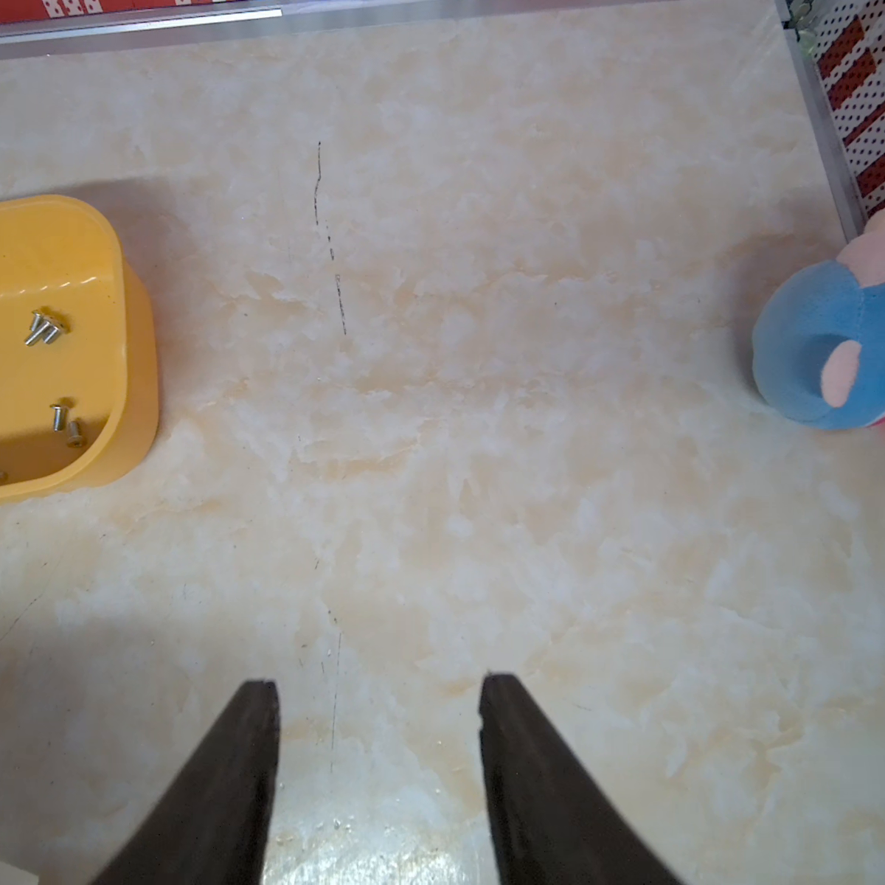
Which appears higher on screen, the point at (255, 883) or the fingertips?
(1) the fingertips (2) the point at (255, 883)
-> 1
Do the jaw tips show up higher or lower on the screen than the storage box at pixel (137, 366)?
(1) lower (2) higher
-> 1
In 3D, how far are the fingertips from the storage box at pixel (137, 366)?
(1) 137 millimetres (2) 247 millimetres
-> 2
